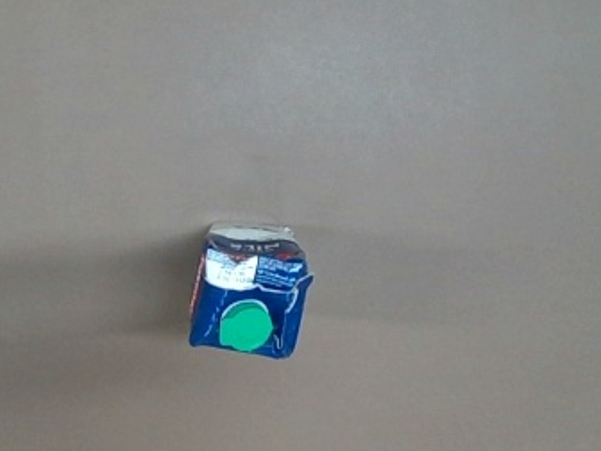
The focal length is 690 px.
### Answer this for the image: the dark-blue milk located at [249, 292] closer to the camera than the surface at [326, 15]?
yes

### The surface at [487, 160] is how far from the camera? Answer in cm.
It's 64.7cm away.

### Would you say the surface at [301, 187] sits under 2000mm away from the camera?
yes

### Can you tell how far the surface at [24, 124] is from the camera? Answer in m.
Somewhere near 0.597m.

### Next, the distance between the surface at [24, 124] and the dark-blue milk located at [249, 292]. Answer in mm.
300mm

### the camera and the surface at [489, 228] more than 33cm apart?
yes

